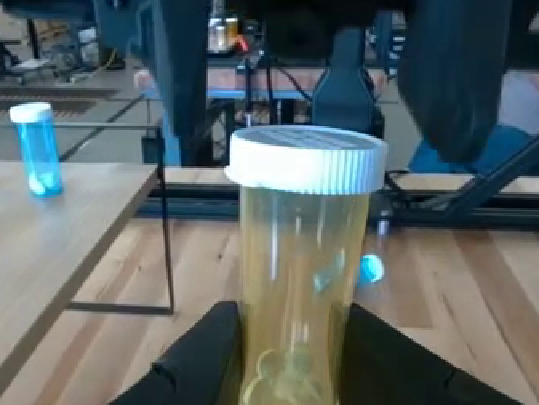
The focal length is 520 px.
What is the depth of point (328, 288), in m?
0.099
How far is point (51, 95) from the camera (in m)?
4.879
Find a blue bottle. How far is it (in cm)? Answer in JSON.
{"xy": [29, 114], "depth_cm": 34.5}
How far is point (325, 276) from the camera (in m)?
0.098
